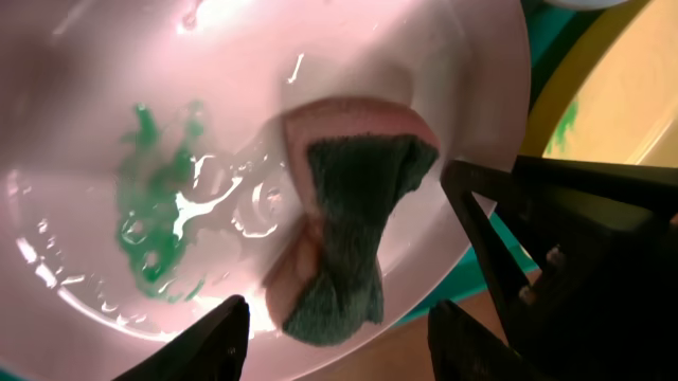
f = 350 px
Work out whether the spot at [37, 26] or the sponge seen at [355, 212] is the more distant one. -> the sponge seen at [355, 212]
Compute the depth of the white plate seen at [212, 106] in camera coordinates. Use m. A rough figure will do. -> 0.10 m
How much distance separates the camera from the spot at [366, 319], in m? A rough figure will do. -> 0.14 m
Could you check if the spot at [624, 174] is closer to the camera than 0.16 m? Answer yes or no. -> yes
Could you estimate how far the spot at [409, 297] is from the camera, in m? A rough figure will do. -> 0.18 m
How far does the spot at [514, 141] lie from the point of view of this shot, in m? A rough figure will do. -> 0.14 m
